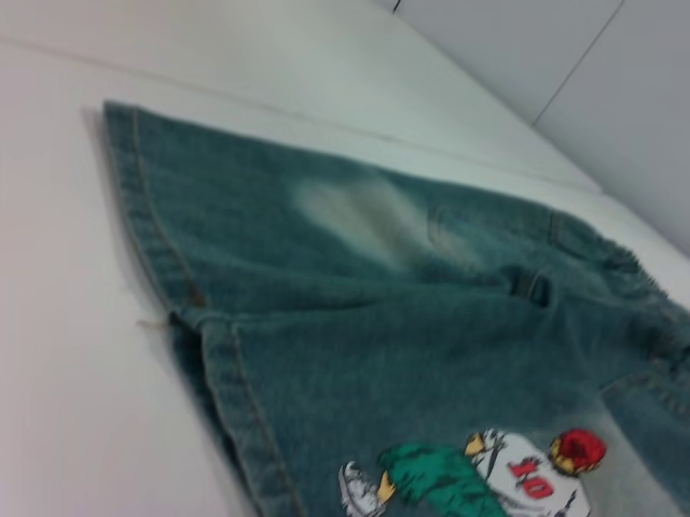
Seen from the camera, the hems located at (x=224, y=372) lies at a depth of 263 mm.
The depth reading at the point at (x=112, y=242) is 304 mm.
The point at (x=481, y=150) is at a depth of 799 mm.
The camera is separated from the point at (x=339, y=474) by 255 mm.
